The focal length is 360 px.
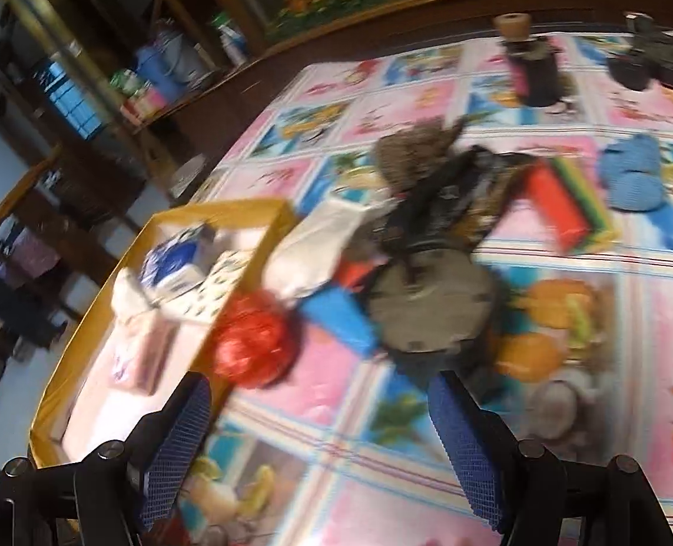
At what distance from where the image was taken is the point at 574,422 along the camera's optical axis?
13.6 centimetres

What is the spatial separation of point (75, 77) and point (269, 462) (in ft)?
8.63

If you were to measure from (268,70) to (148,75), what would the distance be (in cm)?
67.6

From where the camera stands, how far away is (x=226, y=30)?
1299mm

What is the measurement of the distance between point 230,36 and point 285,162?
1323 millimetres

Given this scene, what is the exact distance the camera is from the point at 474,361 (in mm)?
147

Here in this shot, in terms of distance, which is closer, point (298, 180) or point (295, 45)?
point (298, 180)

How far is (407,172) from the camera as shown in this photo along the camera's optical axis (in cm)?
26.9

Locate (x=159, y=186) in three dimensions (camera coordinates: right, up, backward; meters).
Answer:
(-1.185, 0.594, -2.200)

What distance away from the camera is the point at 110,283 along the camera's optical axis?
36.8cm

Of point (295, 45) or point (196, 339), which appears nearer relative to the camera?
point (196, 339)

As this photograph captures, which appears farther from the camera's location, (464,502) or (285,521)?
(285,521)

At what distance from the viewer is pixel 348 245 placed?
0.24m

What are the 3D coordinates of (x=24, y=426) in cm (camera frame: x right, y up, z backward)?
(-247.3, -121.1, -189.9)

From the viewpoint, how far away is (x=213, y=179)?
48.8 cm

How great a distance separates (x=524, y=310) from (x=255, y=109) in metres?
1.57

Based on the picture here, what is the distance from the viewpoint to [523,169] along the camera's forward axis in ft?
0.70
